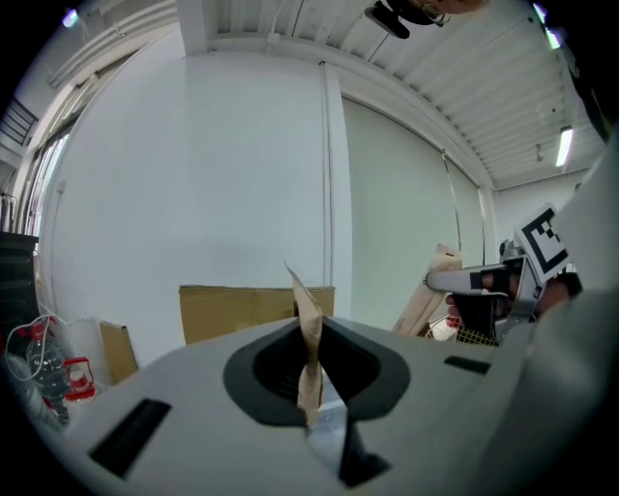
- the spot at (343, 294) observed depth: 603 millimeters
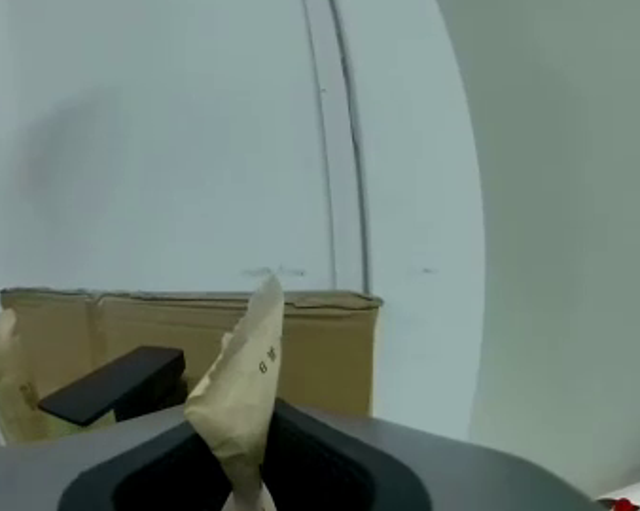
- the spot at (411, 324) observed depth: 224 millimeters
